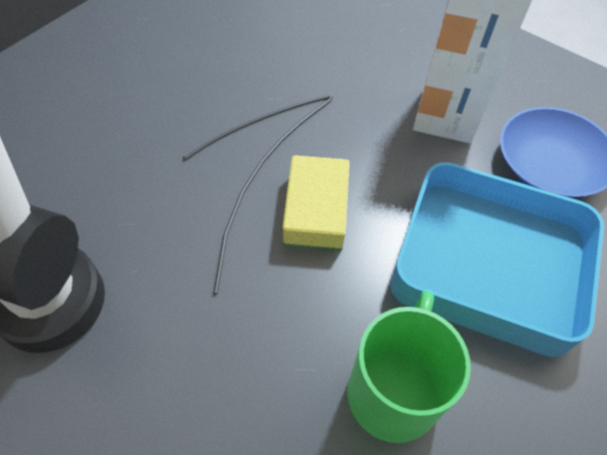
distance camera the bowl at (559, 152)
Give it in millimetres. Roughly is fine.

651mm.

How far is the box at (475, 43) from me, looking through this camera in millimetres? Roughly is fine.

546mm.

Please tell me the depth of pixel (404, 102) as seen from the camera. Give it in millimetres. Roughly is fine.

696mm.

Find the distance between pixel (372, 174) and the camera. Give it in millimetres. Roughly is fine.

632mm.

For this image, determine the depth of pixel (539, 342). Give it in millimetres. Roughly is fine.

506mm.

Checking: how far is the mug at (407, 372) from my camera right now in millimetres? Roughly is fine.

505mm.

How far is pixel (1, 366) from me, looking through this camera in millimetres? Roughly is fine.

503mm.

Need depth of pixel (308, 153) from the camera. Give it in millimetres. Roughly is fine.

648mm.

